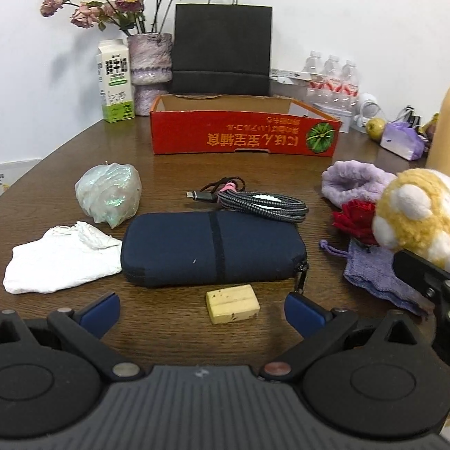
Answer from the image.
If a camera held a short fixed distance away must tile images to capture a whole object, which of the milk carton seen at (114,71) or the small pale wooden block seen at (235,303) would need more tiles?
1. the milk carton
2. the small pale wooden block
Answer: 1.
Dragging the mouse pointer from the red fabric flower seen at (354,221) to the small pale wooden block seen at (235,303) in this image, which way would it move, right or left?
1. left
2. right
Answer: 1.
